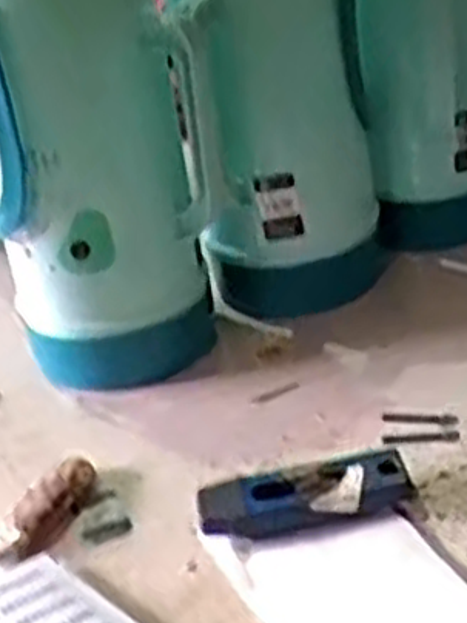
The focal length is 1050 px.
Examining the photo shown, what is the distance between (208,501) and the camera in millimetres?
666

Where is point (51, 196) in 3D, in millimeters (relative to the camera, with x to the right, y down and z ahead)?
(-134, -84, 791)

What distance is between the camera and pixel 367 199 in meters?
0.965

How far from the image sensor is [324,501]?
0.649 meters

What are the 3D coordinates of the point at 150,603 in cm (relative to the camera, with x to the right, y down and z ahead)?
(-5.0, 17.6, 62.6)

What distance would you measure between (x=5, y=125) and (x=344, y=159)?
0.317m

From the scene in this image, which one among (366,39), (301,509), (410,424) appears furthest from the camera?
(366,39)

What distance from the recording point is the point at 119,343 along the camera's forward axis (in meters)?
0.887

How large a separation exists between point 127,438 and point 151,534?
0.387 feet

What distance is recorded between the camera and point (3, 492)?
74.7 centimetres

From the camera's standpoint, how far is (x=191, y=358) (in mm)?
903

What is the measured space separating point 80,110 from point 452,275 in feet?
1.295

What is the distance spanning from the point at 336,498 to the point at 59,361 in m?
0.326

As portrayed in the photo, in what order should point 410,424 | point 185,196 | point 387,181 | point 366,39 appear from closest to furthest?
1. point 410,424
2. point 185,196
3. point 366,39
4. point 387,181

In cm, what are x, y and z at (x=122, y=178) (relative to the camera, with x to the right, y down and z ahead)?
(-8.5, -10.2, 82.3)

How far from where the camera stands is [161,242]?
2.776 feet

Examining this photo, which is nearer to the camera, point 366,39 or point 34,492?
point 34,492

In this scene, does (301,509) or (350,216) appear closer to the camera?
(301,509)

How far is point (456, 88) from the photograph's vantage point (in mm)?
921

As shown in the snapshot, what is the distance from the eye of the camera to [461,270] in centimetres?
98.6

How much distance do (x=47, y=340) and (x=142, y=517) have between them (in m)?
0.228

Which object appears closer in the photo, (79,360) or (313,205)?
(79,360)

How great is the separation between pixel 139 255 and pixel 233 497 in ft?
0.858
